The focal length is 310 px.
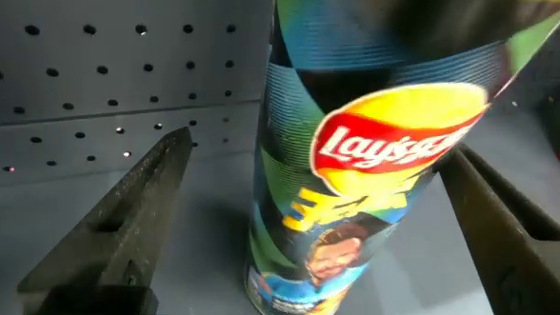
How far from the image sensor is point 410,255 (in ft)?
0.785

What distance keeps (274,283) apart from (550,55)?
35.6cm

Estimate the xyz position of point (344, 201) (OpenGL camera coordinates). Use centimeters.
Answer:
(2.0, -1.4, -10.0)

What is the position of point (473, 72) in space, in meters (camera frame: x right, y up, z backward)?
(0.040, 0.018, -0.065)

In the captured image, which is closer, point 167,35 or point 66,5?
point 66,5

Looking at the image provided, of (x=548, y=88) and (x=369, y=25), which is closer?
(x=369, y=25)

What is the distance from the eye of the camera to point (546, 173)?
0.328 metres

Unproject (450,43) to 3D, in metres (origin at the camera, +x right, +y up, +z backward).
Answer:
(0.032, 0.021, -0.059)

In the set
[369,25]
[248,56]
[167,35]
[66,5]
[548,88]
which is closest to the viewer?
[369,25]

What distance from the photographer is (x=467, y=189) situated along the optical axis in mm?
99

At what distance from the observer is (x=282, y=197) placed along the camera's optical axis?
11.0 centimetres

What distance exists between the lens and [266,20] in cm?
19.2

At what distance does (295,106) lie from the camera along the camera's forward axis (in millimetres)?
84

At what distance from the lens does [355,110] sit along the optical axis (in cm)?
7.3

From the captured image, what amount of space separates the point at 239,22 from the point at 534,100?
377 mm

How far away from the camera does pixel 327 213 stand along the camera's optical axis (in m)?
0.106

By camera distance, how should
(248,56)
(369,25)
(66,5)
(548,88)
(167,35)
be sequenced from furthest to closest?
1. (548,88)
2. (248,56)
3. (167,35)
4. (66,5)
5. (369,25)

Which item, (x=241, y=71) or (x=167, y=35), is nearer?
(x=167, y=35)

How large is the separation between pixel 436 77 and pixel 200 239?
0.653 feet

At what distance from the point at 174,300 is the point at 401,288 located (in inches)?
6.03

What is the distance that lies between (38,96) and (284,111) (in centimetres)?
16.5

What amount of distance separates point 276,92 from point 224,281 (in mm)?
162

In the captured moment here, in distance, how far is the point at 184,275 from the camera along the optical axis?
0.208 metres
